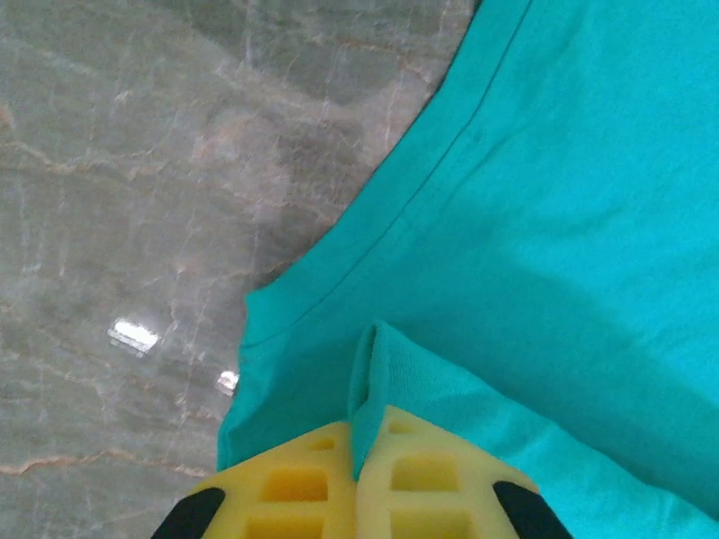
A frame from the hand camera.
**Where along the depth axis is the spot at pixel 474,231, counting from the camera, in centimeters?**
Roughly 15.9 cm from the viewpoint.

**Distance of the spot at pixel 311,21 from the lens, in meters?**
It's 0.140 m away.

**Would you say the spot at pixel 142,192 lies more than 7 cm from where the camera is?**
yes

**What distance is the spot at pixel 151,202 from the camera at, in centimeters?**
Around 15.1 cm.

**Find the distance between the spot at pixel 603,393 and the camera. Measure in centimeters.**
I'd estimate 18.0 cm.

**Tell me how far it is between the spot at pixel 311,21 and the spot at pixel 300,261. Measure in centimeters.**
They're about 7.8 cm apart.

